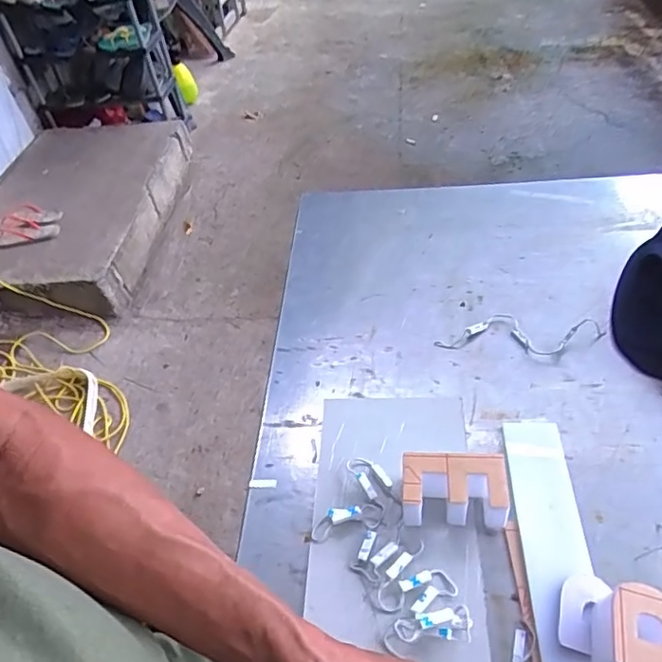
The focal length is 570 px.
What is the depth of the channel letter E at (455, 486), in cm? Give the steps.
Endpoints: (401, 492), (509, 492)
Real size ≈ 9.0 cm
Size in the image = 509 - 401 = 108 px
Depth = focal length · real size / size in the image = 570 · 9.0 / 108 = 47.5 cm
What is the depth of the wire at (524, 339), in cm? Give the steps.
Endpoints: (435, 345), (606, 331)
Real size ≈ 18.8 cm
Size in the image = √((606 - 435)² + (345 - 331)²) = 172 px
Depth = focal length · real size / size in the image = 570 · 18.8 / 172 = 62.3 cm
